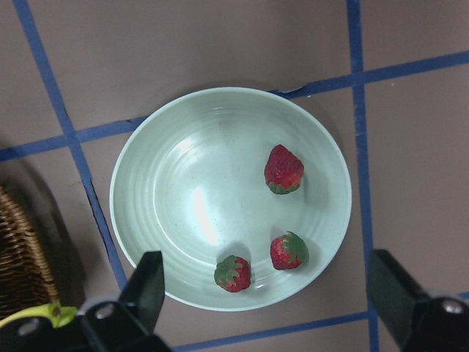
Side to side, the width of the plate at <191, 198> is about 0.192 m.
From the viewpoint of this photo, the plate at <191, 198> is 0.294 m away.
